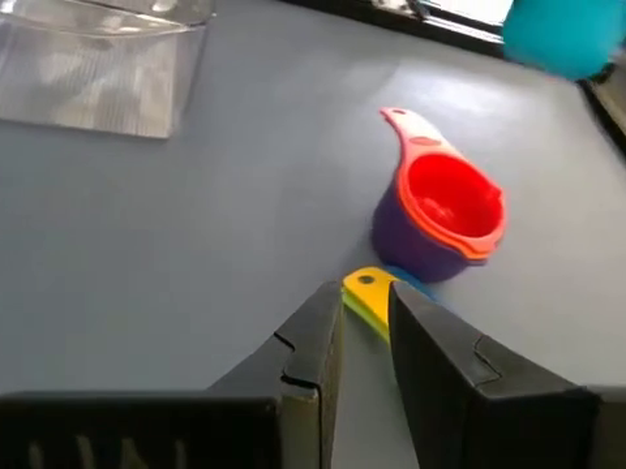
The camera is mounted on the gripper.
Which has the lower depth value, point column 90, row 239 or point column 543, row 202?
point column 90, row 239
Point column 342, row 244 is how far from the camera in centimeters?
29.7
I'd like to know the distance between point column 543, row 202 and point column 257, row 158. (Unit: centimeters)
27.6
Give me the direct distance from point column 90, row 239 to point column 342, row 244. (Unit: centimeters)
15.5
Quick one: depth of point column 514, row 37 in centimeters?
23.2
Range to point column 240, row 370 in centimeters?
6.4
